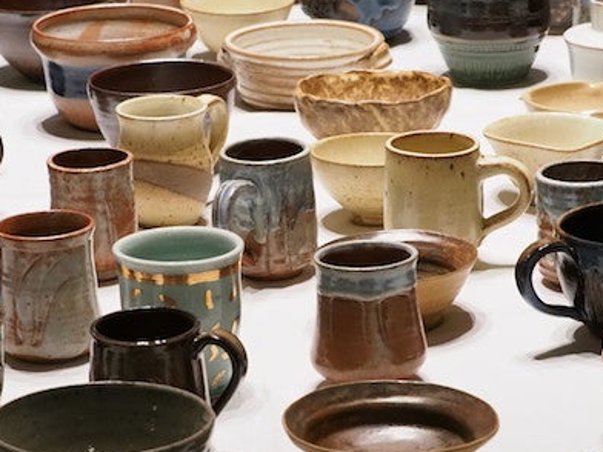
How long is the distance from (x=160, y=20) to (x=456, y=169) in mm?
774

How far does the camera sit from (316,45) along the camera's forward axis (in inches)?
105

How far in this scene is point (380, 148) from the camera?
2.24 meters

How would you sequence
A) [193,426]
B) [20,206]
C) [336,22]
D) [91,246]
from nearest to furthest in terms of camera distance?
1. [193,426]
2. [91,246]
3. [20,206]
4. [336,22]

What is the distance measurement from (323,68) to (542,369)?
826 mm

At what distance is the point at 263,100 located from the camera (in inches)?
101

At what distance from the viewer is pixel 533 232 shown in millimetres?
2137

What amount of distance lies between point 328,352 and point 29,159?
0.80m

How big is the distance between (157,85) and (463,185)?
21.1 inches

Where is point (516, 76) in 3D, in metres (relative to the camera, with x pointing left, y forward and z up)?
(-0.28, 2.63, 0.20)

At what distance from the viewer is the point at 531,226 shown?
7.07 ft

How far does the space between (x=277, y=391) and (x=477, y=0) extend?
97 cm

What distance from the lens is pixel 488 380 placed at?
1.77 meters

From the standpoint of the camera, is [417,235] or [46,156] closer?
[417,235]

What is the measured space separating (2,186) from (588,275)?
807 millimetres

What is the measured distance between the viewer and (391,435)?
1.61 m

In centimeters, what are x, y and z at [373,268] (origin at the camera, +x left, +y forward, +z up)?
(-6, 170, -4)

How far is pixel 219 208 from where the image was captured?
1964 mm

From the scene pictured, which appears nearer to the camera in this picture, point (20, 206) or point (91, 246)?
point (91, 246)

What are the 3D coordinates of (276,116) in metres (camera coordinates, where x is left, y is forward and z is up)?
(0.03, 2.55, 0.14)

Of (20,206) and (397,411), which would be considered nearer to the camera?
(397,411)

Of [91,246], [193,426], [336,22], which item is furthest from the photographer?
[336,22]

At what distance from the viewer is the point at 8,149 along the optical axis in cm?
245
